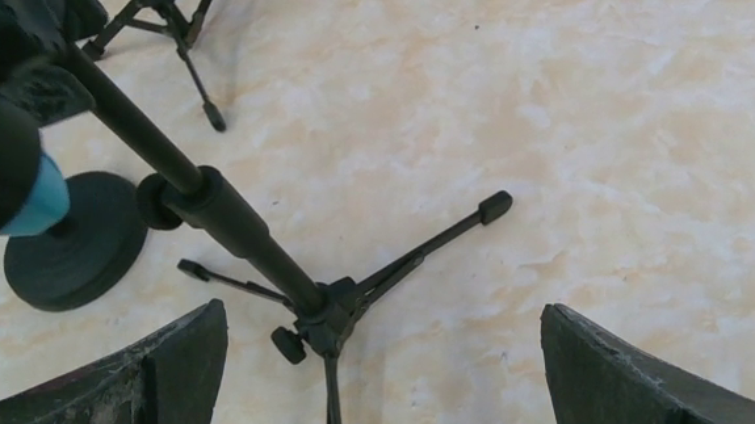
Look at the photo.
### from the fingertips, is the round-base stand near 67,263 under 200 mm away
no

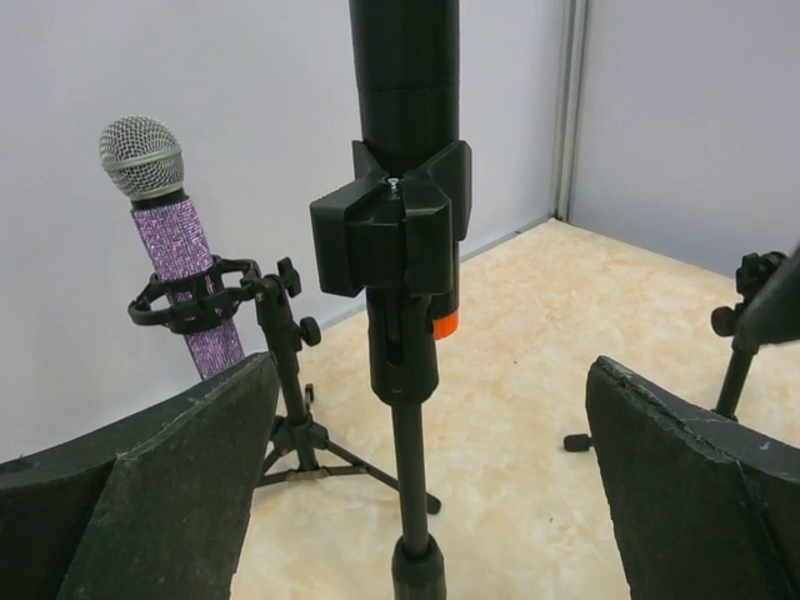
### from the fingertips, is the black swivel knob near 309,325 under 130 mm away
no

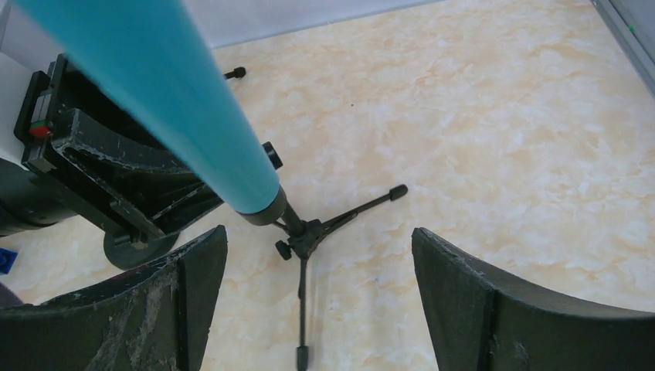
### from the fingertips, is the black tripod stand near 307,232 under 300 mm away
yes

